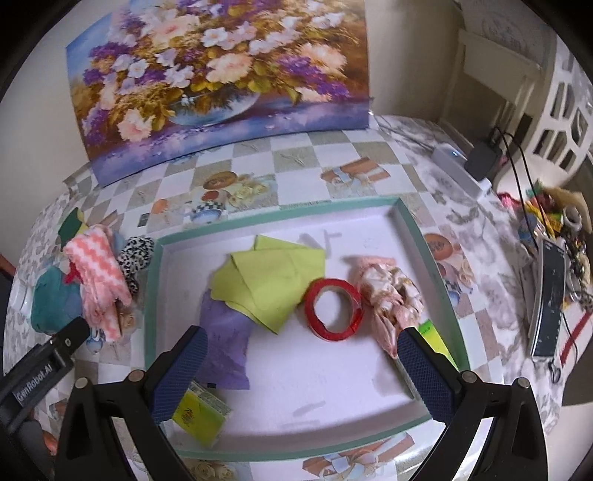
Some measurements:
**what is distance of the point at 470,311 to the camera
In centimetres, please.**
20.3 cm.

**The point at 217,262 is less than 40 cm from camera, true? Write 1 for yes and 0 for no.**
1

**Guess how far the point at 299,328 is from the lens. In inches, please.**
8.1 in.

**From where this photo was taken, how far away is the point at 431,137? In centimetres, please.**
37.0 cm.

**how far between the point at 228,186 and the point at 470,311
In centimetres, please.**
35.5 cm.

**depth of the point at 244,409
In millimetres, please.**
169 mm.

